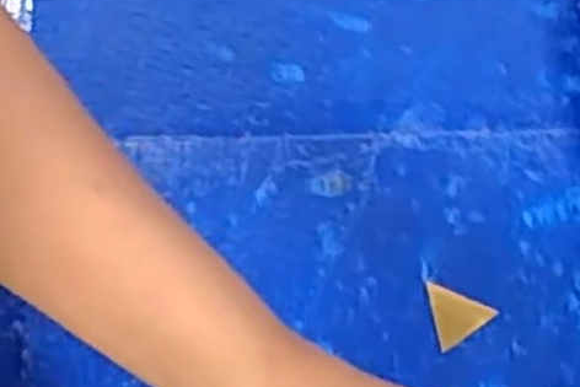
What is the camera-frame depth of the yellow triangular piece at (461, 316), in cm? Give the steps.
Edges: (430, 314), (498, 314)
Real span parallel to the image plane ≈ 3.7 cm
Apparent span = 498 − 430 = 68 px
Focal length ≈ 960 px
Depth = focal length × real span / apparent span = 960 × 3.7 / 68 = 52.2 cm
